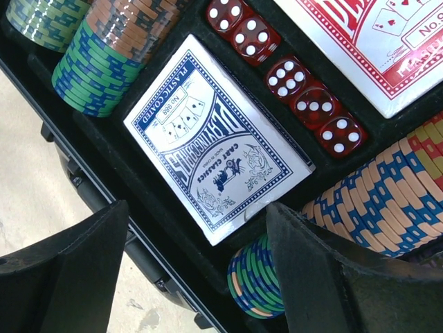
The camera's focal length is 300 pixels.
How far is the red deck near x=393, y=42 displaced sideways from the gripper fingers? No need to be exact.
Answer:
right by 0.08 m
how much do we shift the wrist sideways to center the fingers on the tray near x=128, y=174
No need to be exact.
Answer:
left by 0.04 m
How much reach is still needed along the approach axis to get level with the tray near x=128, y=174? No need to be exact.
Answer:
0.03 m
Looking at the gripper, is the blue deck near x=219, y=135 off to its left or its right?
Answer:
right
